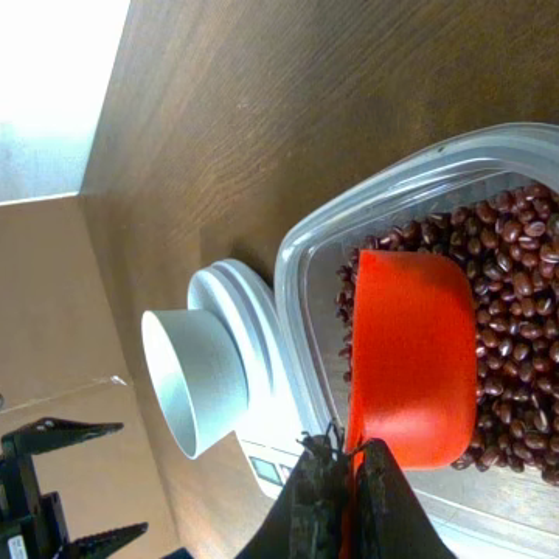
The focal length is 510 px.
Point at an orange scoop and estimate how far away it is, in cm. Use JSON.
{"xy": [413, 311], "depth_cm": 11.8}
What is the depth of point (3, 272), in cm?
102.8
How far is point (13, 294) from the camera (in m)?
1.03
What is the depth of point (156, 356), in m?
0.44
